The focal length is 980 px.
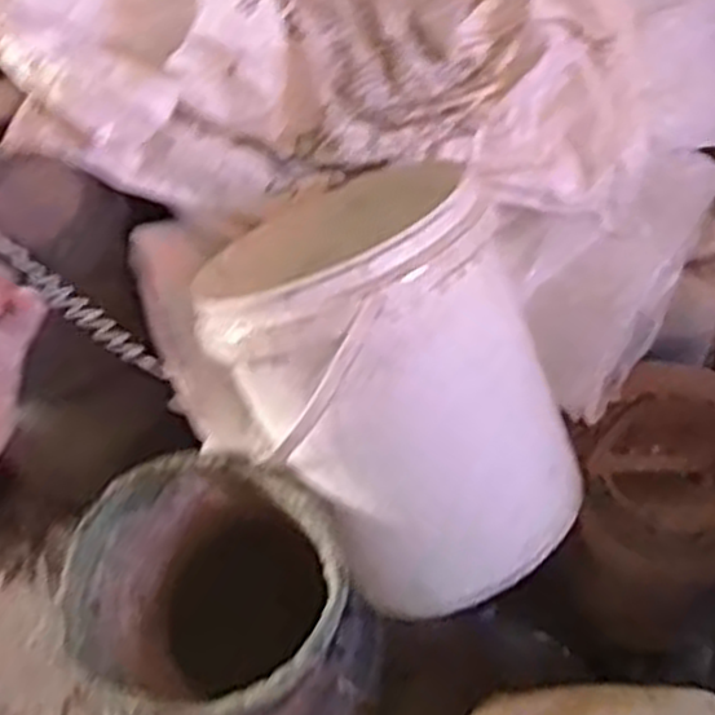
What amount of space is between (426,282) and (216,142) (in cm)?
32.6

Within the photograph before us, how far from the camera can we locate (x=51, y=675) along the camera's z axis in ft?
4.892

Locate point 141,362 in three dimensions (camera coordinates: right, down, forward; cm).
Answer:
(-11.6, -0.2, 57.7)

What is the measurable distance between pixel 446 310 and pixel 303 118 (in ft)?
1.153

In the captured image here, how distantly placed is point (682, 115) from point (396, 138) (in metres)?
0.367

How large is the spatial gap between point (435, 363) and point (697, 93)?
1.804 feet

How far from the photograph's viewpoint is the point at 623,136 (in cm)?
111.6

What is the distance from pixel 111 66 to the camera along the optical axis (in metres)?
1.019

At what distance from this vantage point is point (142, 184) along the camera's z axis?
1062 millimetres

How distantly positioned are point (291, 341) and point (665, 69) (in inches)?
23.23

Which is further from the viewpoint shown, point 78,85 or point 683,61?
point 683,61

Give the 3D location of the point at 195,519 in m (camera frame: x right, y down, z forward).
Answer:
(-0.159, 0.155, 1.096)

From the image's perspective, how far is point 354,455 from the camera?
3.046 feet

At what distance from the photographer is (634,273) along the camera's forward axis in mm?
1124

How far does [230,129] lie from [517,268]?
1.216ft

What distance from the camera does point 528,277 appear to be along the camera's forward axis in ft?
3.798

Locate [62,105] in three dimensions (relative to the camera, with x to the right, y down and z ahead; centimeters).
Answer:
(-28.6, -25.2, 98.5)

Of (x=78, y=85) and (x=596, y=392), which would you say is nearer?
(x=78, y=85)

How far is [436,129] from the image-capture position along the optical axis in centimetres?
111.2

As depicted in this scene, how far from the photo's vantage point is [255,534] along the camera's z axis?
141.5 centimetres
